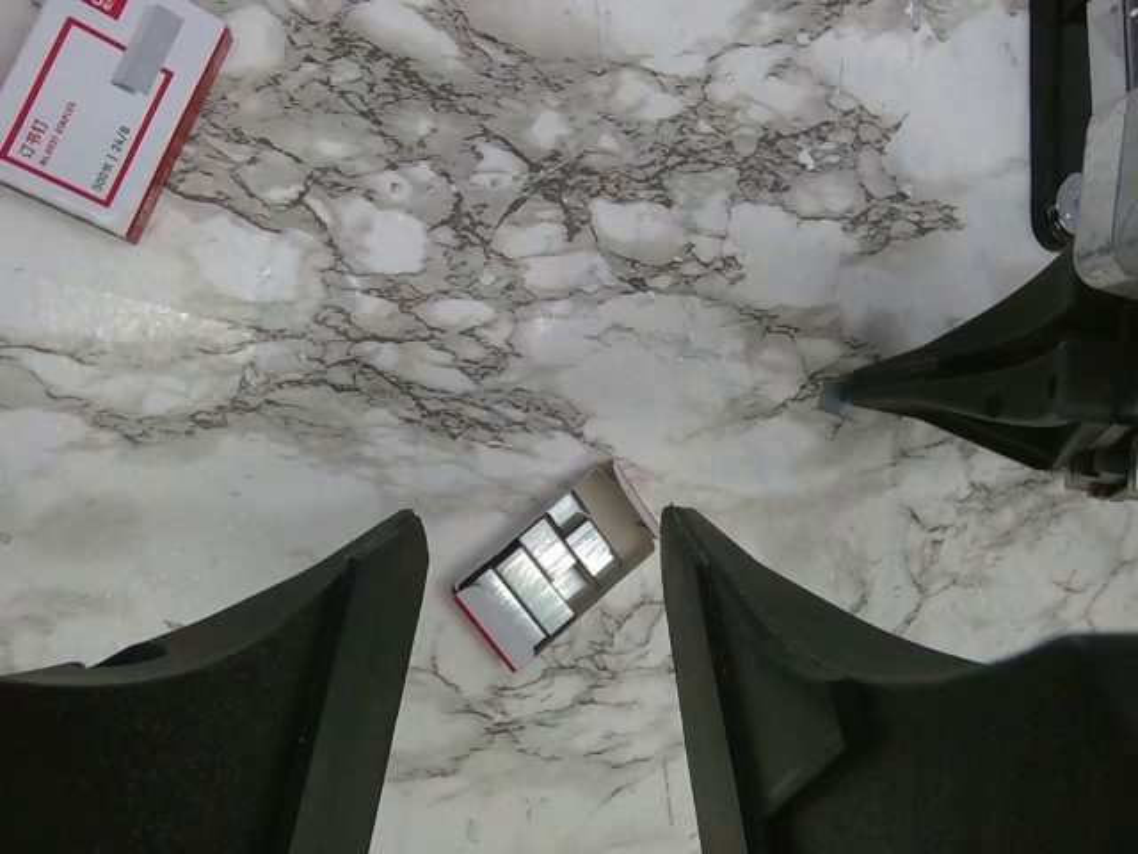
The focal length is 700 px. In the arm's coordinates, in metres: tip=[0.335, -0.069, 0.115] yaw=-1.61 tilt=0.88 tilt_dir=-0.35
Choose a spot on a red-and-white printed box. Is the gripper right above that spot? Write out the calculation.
Red-and-white printed box: at (104, 89)
Where the gripper would land: (449, 475)
Gap right in the picture: about -0.097 m
Gap up in the picture: about 0.111 m
Picture right, in the arm's axes = (cos(yaw), sin(yaw)) = (cos(-1.61), sin(-1.61)) = (-0.039, -0.999)
Picture up, in the arm's axes = (-sin(yaw), cos(yaw)) = (0.999, -0.039)
Move = gap right * picture right + gap up * picture up = -0.097 * (-0.039, -0.999) + 0.111 * (0.999, -0.039) = (0.115, 0.093) m
New position = tip + move = (0.335, -0.069) + (0.115, 0.093) = (0.450, 0.024) m
Length of the move = sqrt(0.115^2 + 0.093^2) = 0.148 m
Lined up (within 0.02 m)? 0.148 >= 0.02, so no
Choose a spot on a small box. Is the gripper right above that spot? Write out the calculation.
Small box: at (598, 532)
Where the gripper would land: (449, 475)
Gap right in the picture: about 0.053 m
Gap up in the picture: about -0.023 m
Picture right, in the arm's axes = (cos(yaw), sin(yaw)) = (cos(-1.61), sin(-1.61)) = (-0.039, -0.999)
Picture up, in the arm's axes = (-sin(yaw), cos(yaw)) = (0.999, -0.039)
Move = gap right * picture right + gap up * picture up = 0.053 * (-0.039, -0.999) + (-0.023) * (0.999, -0.039) = (-0.025, -0.052) m
New position = tip + move = (0.335, -0.069) + (-0.025, -0.052) = (0.310, -0.121) m
Length of the move = sqrt((-0.025)^2 + (-0.052)^2) = 0.058 m
Lined up (within 0.02 m)? 0.058 >= 0.02, so no
